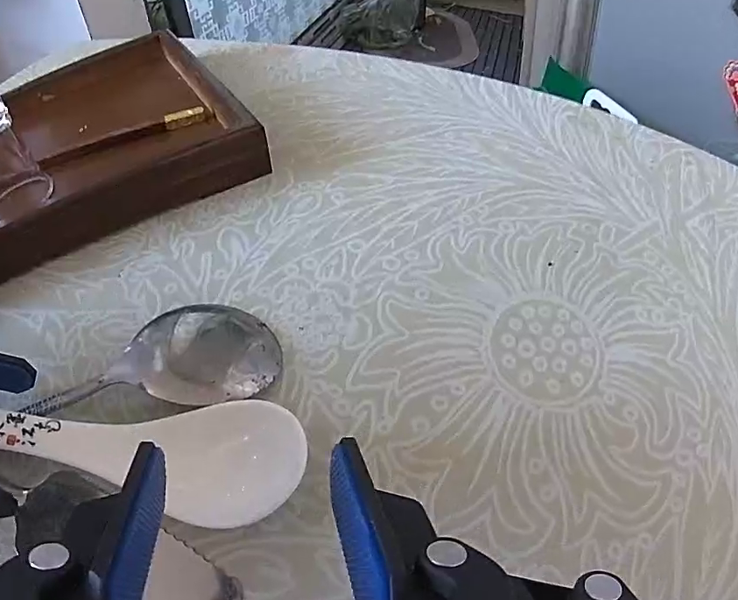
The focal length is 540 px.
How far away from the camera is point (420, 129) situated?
281 mm

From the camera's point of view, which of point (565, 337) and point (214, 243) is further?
point (214, 243)

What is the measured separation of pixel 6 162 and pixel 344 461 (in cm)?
21.6

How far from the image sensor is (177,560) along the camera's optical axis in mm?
139

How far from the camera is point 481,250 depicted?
0.22m

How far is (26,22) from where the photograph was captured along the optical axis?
0.61m

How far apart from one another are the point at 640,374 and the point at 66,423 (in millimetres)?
204

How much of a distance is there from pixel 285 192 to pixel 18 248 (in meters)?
0.13

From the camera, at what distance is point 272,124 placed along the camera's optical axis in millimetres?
286

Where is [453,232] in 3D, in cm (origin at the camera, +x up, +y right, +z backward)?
(2.9, 3.7, -22.8)

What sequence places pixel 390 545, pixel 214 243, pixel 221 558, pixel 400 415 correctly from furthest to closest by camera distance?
pixel 214 243 > pixel 400 415 > pixel 221 558 > pixel 390 545

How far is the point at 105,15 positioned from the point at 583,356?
76.5 centimetres

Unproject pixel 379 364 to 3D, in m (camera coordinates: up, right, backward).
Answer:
(-0.022, 0.004, -0.186)

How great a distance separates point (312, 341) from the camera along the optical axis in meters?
0.19

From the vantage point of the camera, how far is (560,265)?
8.53 inches

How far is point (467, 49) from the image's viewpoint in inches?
62.18

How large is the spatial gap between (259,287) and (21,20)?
0.75 m

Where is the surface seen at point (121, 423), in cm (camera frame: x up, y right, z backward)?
(-4.3, -8.4, -16.8)

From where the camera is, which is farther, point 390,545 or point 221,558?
point 221,558

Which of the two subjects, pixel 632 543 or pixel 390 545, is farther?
pixel 632 543

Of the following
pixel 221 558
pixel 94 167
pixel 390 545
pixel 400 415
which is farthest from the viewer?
pixel 94 167

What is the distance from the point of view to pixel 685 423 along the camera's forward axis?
17.0 cm

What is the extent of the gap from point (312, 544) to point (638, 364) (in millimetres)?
134
